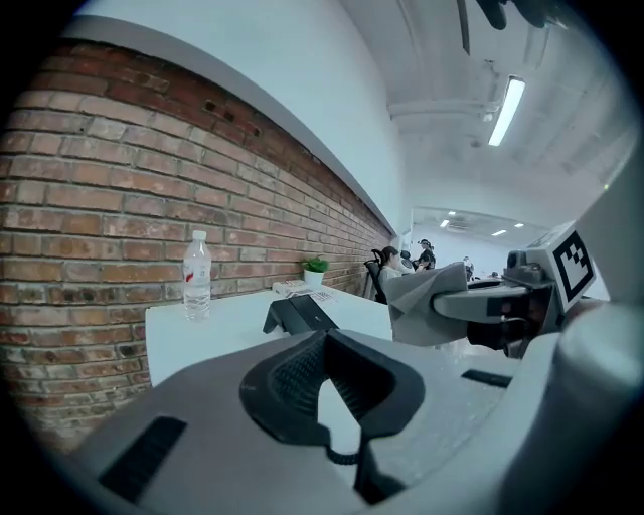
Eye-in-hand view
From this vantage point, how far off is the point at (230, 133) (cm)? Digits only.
38.1

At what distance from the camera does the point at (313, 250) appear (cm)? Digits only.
88.3

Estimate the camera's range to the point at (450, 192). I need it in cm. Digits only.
224.2

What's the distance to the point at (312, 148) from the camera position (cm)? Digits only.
62.1

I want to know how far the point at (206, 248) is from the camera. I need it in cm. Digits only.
32.2

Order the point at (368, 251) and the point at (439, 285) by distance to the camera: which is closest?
point at (439, 285)

